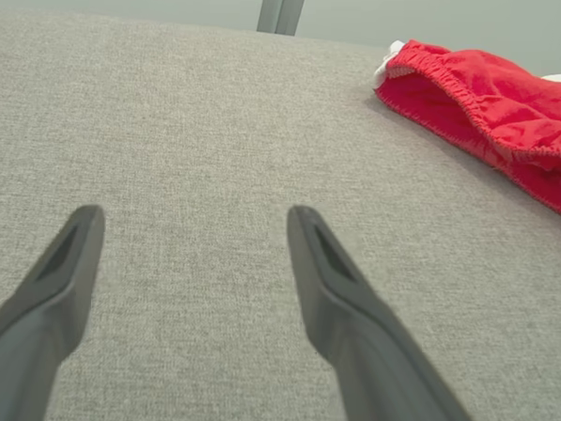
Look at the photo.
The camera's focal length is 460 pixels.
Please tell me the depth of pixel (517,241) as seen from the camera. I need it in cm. 26.7 centimetres
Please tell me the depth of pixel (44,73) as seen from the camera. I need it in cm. 28.1 centimetres
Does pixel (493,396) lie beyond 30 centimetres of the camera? no
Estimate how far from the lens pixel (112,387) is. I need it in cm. 15.6 centimetres
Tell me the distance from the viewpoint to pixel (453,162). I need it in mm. 309 millimetres
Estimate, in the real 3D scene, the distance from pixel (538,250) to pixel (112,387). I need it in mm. 223 millimetres
